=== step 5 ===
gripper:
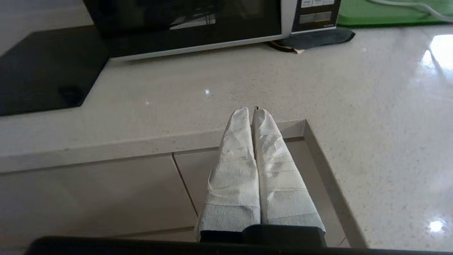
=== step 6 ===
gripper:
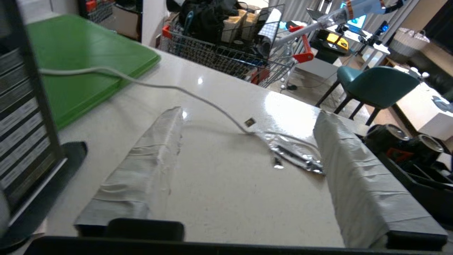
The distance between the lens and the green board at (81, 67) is 53.3 centimeters.
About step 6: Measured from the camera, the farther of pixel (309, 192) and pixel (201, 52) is pixel (201, 52).
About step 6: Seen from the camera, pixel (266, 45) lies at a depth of 104.9 centimeters.
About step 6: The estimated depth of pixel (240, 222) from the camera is 38.6 centimeters.
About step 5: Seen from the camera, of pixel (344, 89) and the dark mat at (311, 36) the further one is the dark mat at (311, 36).
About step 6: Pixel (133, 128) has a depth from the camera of 47.2 centimeters.
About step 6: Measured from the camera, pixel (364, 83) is 165.0 centimeters away.
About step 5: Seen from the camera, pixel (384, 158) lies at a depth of 28.7 centimeters.
